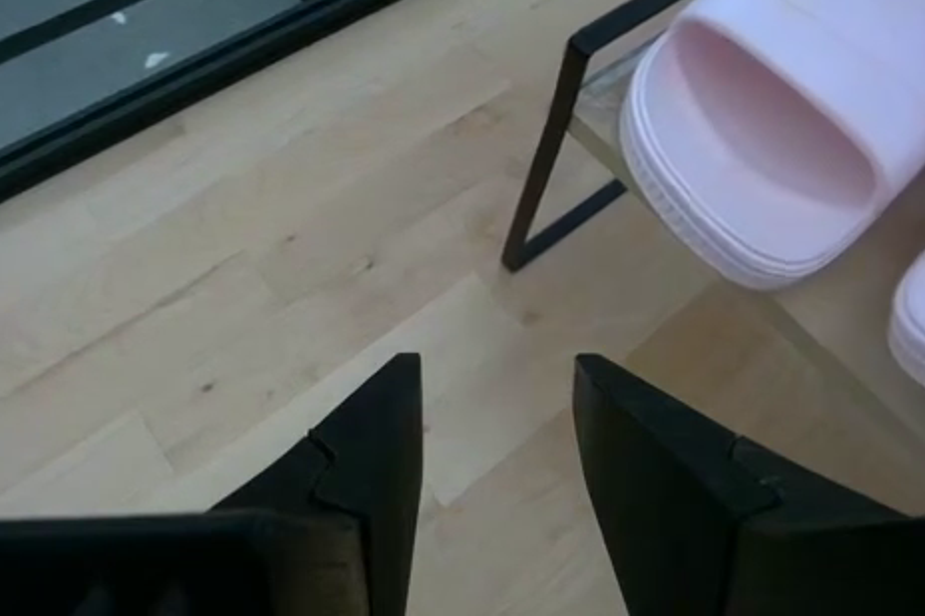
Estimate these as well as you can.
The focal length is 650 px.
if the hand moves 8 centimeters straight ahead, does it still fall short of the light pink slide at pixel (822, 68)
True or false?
True.

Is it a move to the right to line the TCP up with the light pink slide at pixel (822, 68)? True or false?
True.

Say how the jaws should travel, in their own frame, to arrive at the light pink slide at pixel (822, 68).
Right by 11.4 centimeters, up by 4.4 centimeters, forward by 12.1 centimeters.

